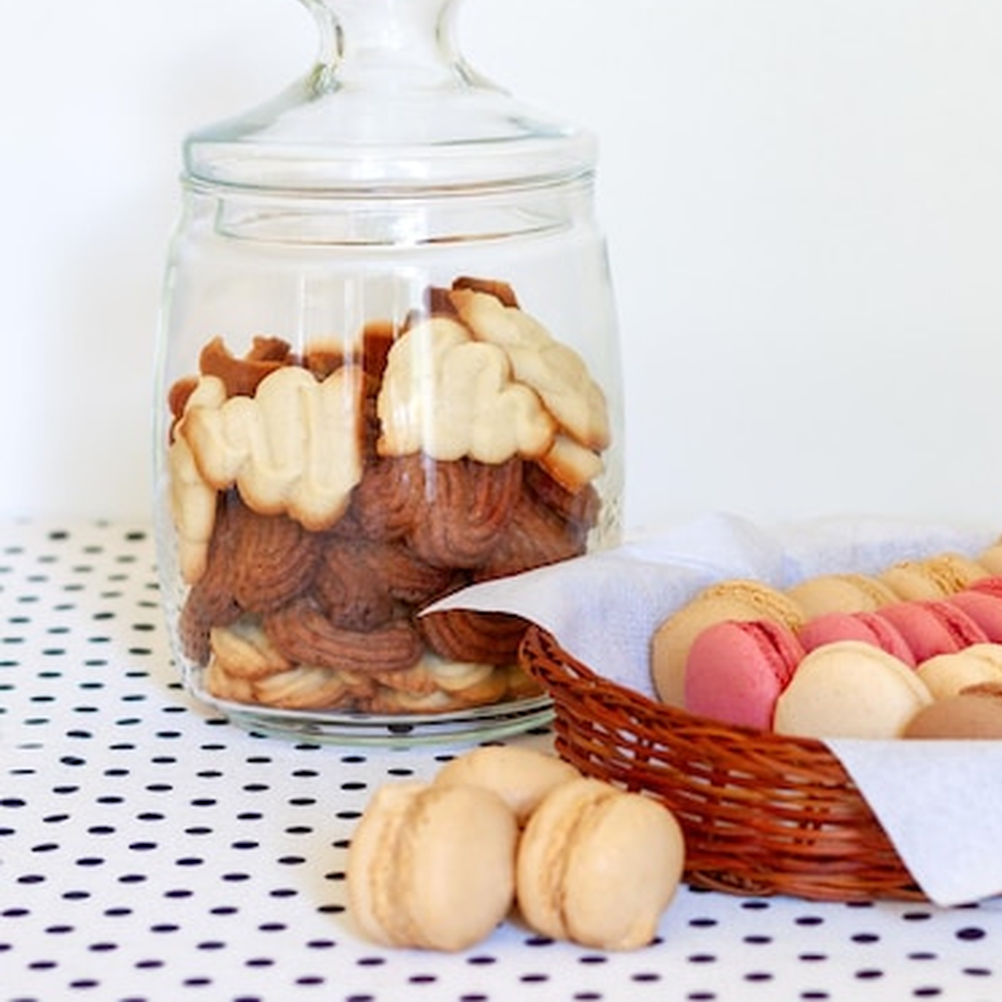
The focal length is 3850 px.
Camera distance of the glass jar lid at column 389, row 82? It's roughly 43 inches from the lens.
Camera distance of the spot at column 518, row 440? It's roughly 41 inches from the lens.
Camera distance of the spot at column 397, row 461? It's roughly 41 inches from the lens.
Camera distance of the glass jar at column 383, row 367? It's roughly 41 inches from the lens.
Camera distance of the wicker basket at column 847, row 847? It's roughly 36 inches from the lens.
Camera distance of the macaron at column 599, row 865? It's roughly 35 inches from the lens.
